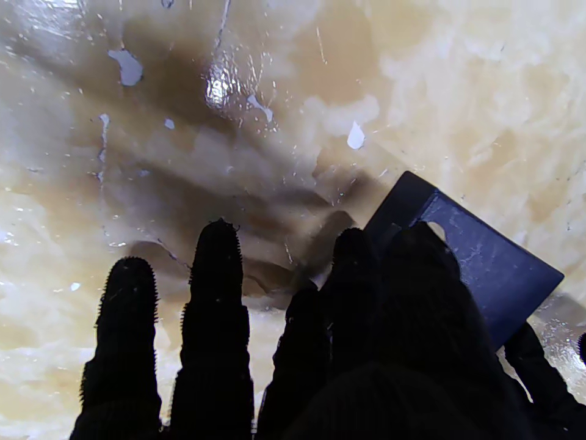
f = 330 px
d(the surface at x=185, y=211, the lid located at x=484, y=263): 0.160 m
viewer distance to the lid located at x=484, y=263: 0.183 m
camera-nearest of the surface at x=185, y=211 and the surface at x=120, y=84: the surface at x=120, y=84
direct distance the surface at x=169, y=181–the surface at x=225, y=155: 0.025 m
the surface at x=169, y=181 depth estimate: 0.134 m
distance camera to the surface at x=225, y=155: 0.135 m
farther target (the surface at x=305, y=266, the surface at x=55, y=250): the surface at x=305, y=266
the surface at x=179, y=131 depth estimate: 0.127 m
